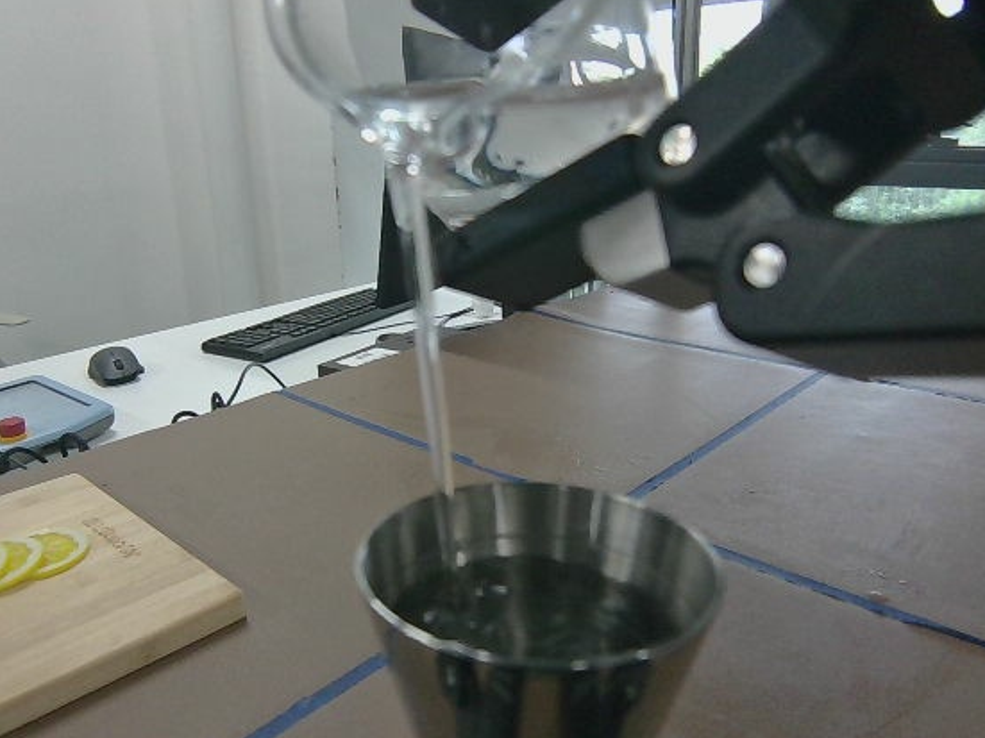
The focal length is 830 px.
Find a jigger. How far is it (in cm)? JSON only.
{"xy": [540, 612], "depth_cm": 15.7}
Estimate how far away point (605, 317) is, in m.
1.10
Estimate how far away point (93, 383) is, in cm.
121.6
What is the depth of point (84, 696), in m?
0.41
